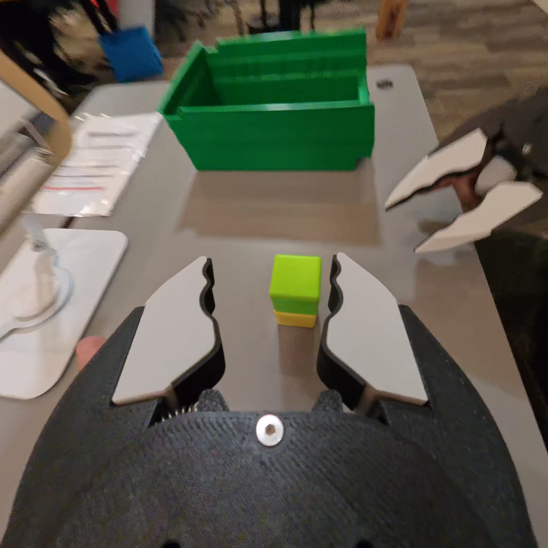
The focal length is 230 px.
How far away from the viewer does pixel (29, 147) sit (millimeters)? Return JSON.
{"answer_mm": 211}
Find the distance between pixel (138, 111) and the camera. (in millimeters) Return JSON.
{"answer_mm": 518}
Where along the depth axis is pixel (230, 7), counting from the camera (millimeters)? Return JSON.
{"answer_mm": 2914}
